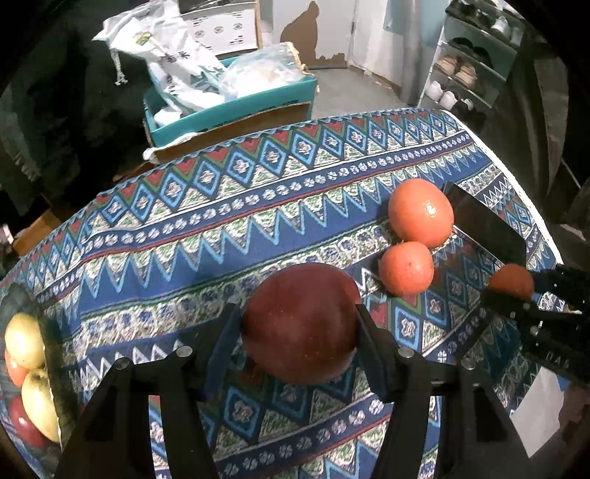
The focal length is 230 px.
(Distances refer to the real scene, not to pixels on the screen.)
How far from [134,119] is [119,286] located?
0.468 metres

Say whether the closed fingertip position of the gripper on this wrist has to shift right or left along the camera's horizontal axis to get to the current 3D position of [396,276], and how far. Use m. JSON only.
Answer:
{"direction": "right", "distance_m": 0.076}

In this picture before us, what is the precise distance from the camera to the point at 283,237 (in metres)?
0.196

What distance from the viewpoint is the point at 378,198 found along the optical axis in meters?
0.224

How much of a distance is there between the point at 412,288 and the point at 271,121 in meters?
0.415

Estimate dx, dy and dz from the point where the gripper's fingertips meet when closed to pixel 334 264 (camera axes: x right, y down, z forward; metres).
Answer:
(0.035, -0.021, 0.058)

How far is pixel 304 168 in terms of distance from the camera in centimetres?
22.6

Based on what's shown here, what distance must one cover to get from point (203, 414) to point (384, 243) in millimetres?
208

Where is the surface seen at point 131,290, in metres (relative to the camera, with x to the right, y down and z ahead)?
(-0.131, 0.034, 0.147)

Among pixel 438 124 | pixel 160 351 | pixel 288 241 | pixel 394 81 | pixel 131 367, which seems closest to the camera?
pixel 131 367

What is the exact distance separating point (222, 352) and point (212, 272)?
3.92 inches

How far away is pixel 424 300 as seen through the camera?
0.175 metres

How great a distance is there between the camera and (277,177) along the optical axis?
0.219 metres

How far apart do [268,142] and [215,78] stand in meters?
0.296

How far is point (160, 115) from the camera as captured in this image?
0.371 meters

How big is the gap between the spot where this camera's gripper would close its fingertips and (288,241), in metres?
0.076

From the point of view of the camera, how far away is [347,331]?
10.1 cm

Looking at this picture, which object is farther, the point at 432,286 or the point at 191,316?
the point at 432,286

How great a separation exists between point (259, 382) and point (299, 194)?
6.65 inches

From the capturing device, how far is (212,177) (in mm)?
208

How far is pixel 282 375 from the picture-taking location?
10.4 centimetres

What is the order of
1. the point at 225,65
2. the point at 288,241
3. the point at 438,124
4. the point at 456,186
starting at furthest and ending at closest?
the point at 225,65 → the point at 438,124 → the point at 456,186 → the point at 288,241

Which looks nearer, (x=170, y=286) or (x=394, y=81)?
(x=170, y=286)

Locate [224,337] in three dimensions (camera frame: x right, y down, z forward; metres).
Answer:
(-0.030, 0.038, 0.088)

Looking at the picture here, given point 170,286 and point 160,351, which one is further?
point 170,286

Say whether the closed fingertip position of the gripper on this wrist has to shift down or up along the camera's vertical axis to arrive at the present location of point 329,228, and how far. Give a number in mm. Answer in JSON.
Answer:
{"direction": "up", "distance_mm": 53}

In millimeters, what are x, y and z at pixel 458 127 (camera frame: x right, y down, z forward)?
(283, -208, 269)
